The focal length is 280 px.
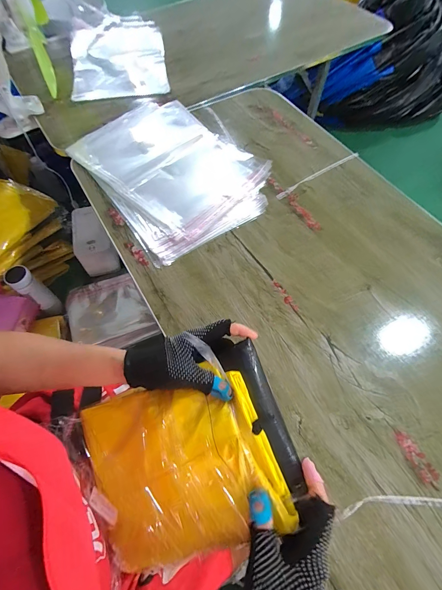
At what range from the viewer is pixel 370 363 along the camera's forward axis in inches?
18.13

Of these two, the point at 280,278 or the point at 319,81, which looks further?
the point at 319,81

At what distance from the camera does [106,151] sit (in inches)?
26.17

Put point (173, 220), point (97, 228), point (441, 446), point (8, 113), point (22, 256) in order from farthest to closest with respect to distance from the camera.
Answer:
point (97, 228)
point (22, 256)
point (8, 113)
point (173, 220)
point (441, 446)

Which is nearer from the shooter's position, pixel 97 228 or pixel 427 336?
pixel 427 336

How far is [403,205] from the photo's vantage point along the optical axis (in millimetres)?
654

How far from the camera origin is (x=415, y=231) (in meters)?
0.60

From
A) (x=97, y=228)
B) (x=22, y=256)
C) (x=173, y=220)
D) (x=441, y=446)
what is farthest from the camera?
(x=97, y=228)

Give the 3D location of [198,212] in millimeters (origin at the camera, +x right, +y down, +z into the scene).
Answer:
(-47, -169, 585)

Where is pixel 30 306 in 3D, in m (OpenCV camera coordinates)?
(-0.564, 0.033, 0.823)

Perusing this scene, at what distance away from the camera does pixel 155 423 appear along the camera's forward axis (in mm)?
325

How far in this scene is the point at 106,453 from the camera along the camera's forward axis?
0.34 metres

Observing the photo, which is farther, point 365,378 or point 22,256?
point 22,256

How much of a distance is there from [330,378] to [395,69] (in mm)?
1533

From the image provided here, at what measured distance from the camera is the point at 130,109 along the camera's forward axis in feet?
2.44

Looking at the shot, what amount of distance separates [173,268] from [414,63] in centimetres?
156.3

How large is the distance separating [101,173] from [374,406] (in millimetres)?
678

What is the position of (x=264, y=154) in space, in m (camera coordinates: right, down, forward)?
(0.103, -0.342, 0.698)

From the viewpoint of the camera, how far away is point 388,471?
39.2cm

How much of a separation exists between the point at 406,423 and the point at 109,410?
41.5cm

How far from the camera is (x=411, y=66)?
130.0cm

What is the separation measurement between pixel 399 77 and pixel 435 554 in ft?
5.68

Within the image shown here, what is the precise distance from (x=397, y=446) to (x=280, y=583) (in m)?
0.26
